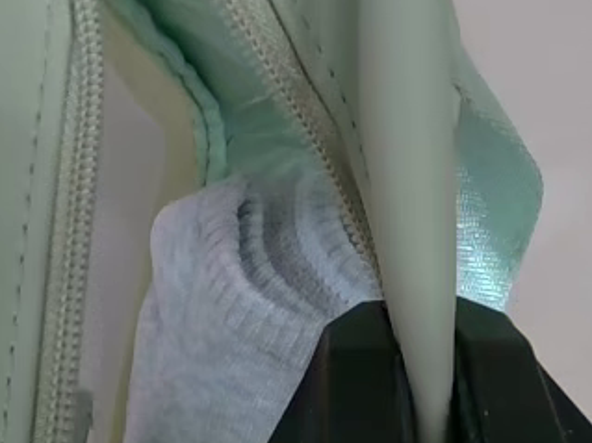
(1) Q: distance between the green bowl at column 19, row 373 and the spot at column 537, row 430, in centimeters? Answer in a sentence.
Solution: I can't tell, because I don't see any green bowl.
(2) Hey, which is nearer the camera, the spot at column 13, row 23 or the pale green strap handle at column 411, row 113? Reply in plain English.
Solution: The pale green strap handle at column 411, row 113, by the look of it.
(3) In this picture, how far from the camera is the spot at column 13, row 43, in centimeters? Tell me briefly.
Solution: Depth: 10.5 centimeters.
